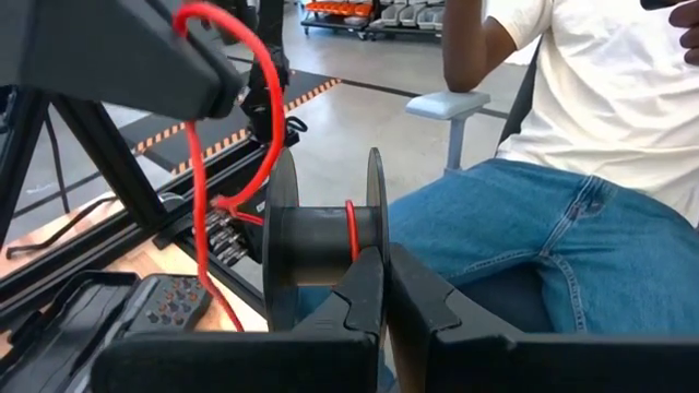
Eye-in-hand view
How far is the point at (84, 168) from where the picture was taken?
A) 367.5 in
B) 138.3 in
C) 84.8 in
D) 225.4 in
C)
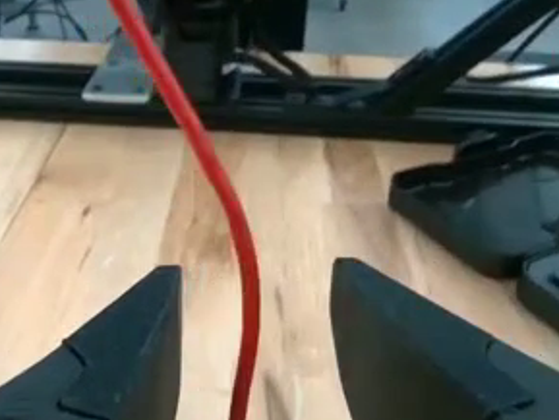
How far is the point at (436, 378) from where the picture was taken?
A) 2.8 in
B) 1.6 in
A)
